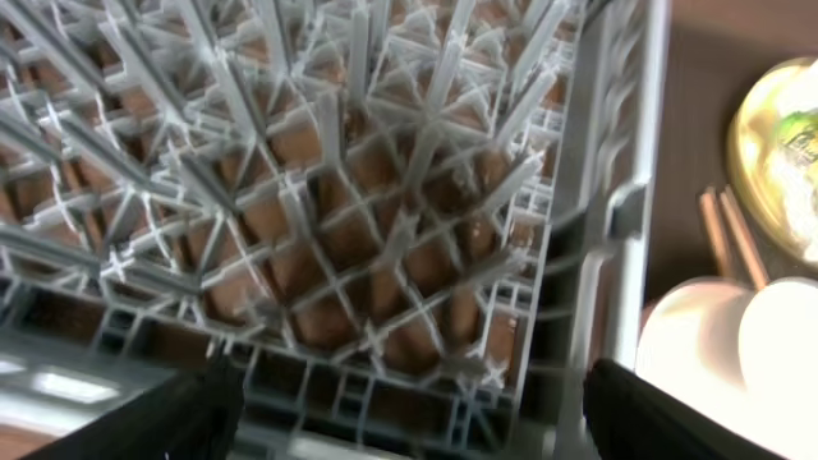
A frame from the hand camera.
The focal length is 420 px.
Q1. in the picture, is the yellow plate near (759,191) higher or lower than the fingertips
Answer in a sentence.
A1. In the picture, the yellow plate near (759,191) appears higher than the fingertips.

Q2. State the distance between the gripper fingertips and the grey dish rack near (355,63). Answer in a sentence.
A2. The separation between the fingertips and the grey dish rack near (355,63) measures 21.4 centimetres.

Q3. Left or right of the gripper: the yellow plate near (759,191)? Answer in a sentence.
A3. In this image, the yellow plate near (759,191) sits on the gripper's right.

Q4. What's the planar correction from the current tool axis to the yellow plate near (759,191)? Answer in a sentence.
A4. In the end effector's frame, pointing the fingers straight at the yellow plate near (759,191) calls for a shift of 26.7 centimetres to the right and 3.9 centimetres down.

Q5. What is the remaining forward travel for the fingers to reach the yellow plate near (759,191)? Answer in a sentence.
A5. The approach-axis offset between the TCP and the yellow plate near (759,191) is 22.7 centimetres.

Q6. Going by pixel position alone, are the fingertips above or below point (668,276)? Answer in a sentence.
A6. The fingertips appear below point (668,276) in the camera image.

